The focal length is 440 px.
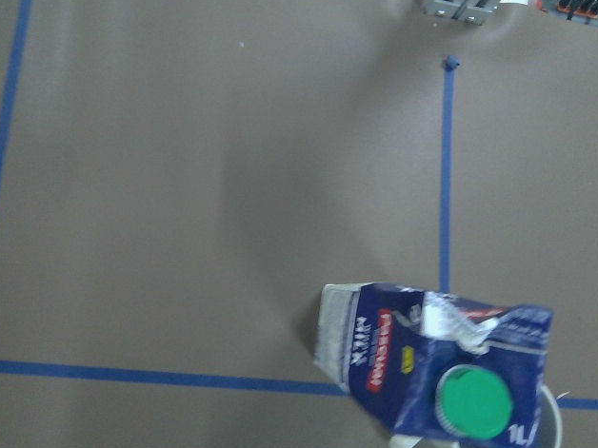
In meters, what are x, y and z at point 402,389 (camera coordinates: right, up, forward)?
(0.050, -0.080, 0.214)

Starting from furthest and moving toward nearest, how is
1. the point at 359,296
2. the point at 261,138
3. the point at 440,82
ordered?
the point at 440,82
the point at 261,138
the point at 359,296

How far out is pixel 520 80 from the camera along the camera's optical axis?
0.454m

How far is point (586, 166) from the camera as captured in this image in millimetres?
452

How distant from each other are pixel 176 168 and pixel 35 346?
0.184 m

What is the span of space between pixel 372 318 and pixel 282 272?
0.467 ft

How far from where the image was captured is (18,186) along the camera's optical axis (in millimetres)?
369

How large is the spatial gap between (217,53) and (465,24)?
0.253 meters

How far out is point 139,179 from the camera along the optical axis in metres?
0.384

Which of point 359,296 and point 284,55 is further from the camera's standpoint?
point 284,55

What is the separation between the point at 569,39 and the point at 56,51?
1.672 feet

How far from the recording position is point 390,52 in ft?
1.431

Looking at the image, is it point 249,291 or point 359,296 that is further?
point 249,291

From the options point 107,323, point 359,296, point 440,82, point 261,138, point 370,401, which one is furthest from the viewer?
point 440,82

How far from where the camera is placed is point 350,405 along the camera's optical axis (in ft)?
1.263

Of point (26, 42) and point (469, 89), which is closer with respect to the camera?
point (26, 42)

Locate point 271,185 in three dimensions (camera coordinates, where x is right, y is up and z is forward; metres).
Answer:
(-0.025, 0.035, 0.401)

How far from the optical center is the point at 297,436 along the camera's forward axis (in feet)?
1.231

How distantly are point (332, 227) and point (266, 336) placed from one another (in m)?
0.113

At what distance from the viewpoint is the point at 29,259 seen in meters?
0.363

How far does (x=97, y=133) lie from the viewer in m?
0.384

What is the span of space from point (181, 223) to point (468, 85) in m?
0.311

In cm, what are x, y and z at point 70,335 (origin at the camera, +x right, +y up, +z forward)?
(-18.6, -9.1, 36.0)
